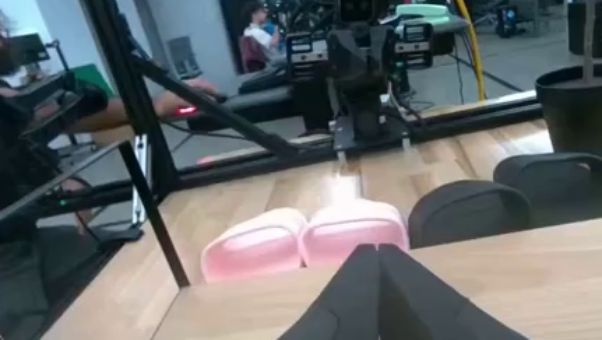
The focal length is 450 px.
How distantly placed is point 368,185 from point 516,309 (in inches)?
14.85

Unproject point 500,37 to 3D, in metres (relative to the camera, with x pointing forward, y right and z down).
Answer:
(5.244, 2.364, -1.569)

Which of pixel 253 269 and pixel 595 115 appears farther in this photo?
pixel 595 115

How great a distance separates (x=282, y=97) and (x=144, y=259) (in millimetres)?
655

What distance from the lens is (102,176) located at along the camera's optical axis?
90.2 centimetres

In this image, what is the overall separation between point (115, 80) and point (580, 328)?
72.5 cm

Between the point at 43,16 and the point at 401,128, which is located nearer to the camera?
the point at 401,128

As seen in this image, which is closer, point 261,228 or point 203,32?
point 261,228

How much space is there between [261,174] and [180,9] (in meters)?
4.187

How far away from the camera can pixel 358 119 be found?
0.765 m

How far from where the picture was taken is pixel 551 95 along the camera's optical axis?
540 mm

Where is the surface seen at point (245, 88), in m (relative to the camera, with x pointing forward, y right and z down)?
(1.248, -0.147, -0.216)

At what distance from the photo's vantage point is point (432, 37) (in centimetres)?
57.7

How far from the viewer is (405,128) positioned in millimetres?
768

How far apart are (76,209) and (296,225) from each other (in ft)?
1.818

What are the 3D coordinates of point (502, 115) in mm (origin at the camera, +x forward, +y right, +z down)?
(741, 338, -91)

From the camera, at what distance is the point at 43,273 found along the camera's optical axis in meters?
0.609

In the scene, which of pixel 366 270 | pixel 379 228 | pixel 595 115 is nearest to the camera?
pixel 366 270

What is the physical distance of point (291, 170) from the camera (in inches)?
30.61

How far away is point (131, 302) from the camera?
497 millimetres

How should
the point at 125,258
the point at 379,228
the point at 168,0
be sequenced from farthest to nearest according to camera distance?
the point at 168,0 > the point at 125,258 > the point at 379,228

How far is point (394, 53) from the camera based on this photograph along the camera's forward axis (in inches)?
23.09

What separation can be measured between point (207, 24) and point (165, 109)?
3971 millimetres
